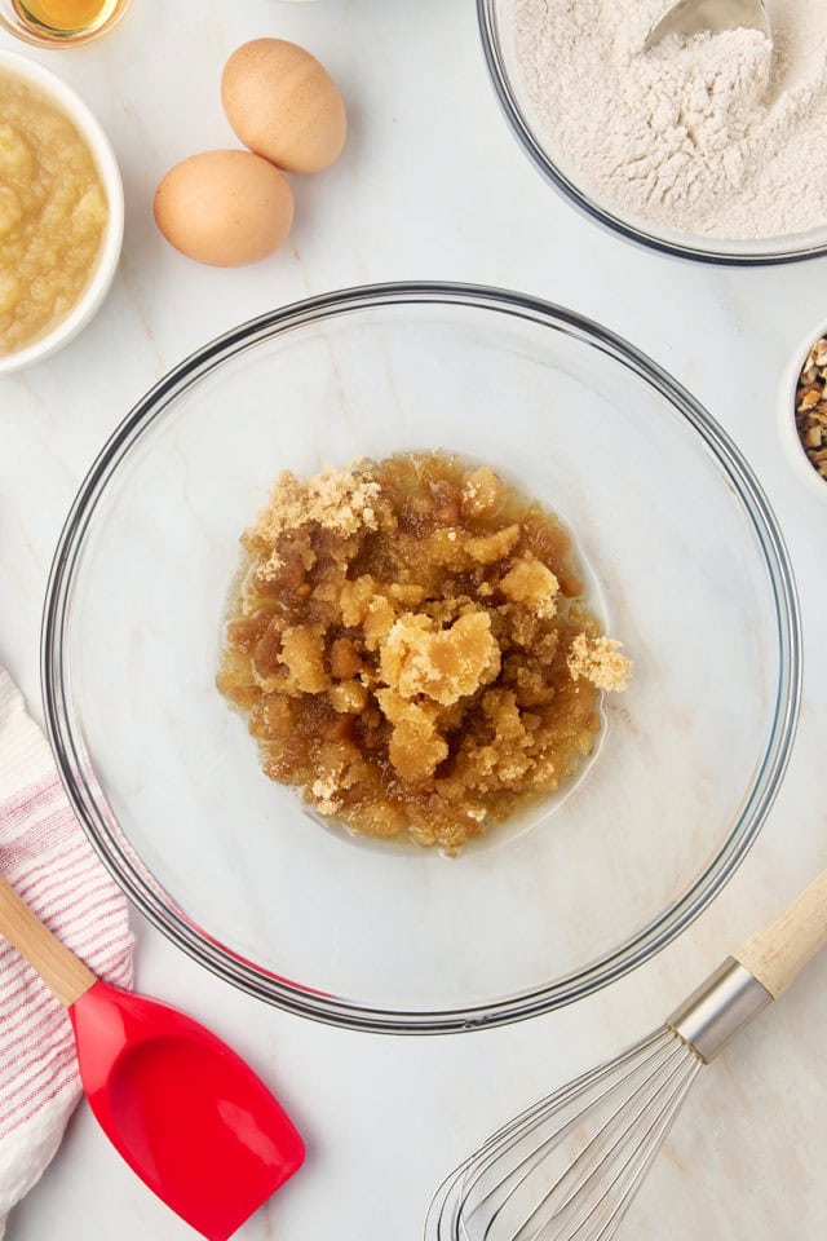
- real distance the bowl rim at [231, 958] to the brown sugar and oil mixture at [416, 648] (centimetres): 14
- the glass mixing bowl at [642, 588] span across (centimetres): 29
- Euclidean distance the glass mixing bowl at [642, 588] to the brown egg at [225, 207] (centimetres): 22
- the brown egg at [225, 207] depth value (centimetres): 56
